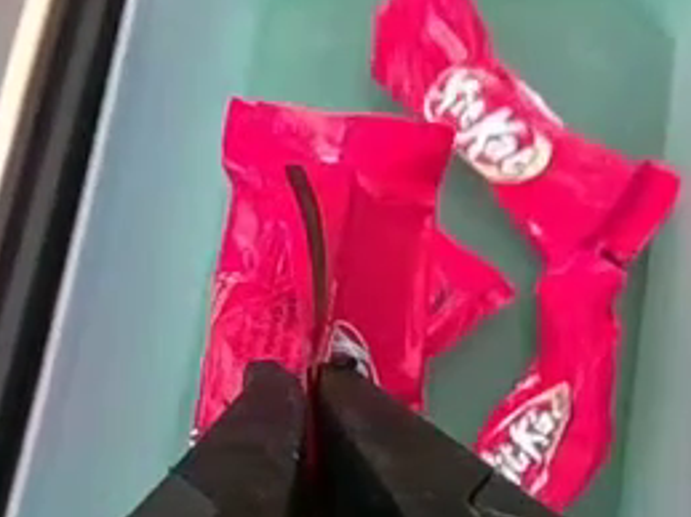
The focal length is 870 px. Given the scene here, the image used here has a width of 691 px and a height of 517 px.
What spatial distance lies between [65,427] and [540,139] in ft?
0.407

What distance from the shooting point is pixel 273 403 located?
0.300 feet

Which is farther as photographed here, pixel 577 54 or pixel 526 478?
pixel 577 54

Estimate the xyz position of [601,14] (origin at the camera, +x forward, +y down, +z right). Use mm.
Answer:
(231, -63, 65)

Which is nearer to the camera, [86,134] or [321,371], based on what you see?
[321,371]

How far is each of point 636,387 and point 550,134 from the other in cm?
6.2

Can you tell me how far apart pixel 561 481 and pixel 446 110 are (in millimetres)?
87

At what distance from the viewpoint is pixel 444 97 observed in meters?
0.210

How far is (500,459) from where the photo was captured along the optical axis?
0.189m

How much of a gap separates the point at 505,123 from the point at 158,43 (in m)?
0.082

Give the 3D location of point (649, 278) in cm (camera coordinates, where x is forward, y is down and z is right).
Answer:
(21.5, 0.5, 7.1)

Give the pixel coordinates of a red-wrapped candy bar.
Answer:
[308, 267]

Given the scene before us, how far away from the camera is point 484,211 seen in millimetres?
221

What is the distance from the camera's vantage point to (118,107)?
18.3cm

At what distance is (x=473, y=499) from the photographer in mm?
72

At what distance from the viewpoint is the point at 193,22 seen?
0.214 metres

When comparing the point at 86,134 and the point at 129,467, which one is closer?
the point at 129,467

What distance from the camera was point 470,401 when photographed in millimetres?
214
